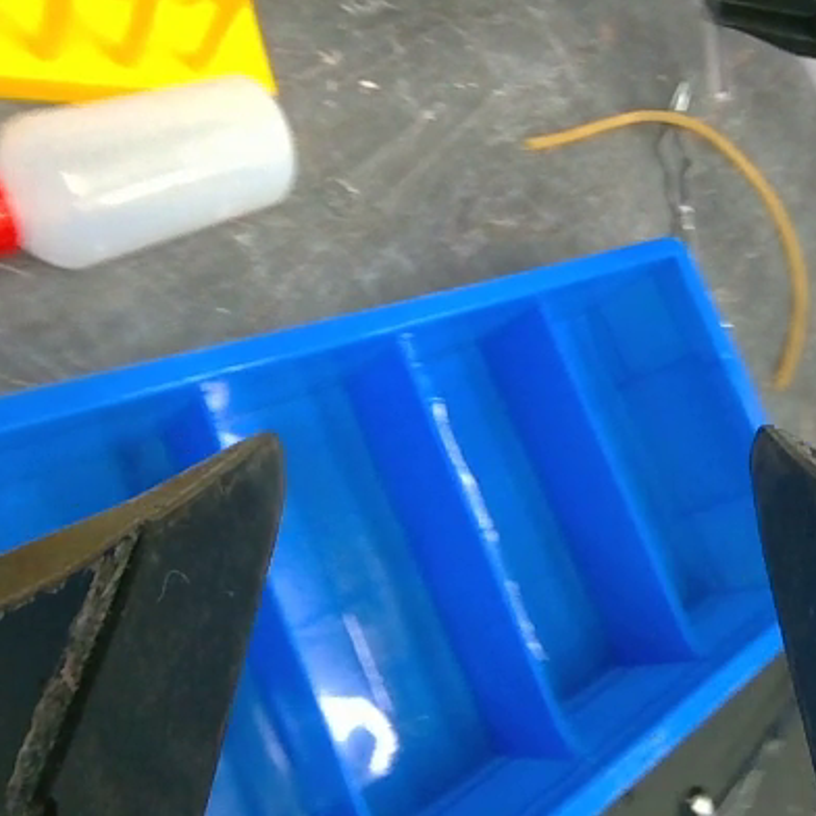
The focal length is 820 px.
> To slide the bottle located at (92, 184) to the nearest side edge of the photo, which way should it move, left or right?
left
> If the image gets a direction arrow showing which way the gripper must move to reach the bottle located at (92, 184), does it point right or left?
left
